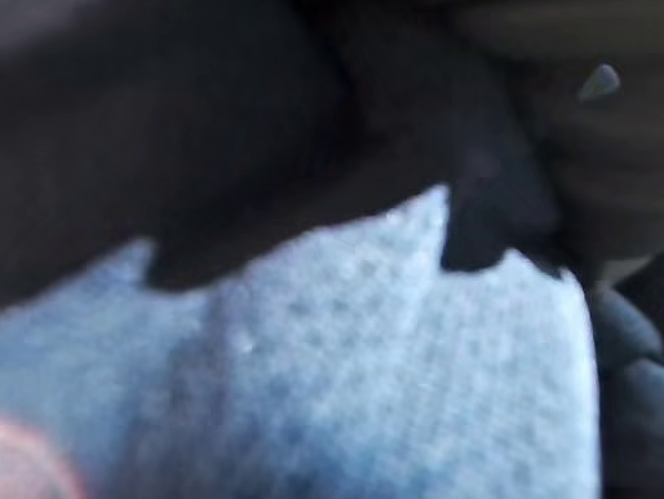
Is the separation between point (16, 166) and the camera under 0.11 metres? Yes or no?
yes
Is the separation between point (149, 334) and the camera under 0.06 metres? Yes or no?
no
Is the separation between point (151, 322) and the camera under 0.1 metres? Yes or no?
yes
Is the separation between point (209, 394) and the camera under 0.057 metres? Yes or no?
no
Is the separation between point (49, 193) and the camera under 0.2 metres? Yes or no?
yes
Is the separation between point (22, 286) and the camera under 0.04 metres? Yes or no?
no
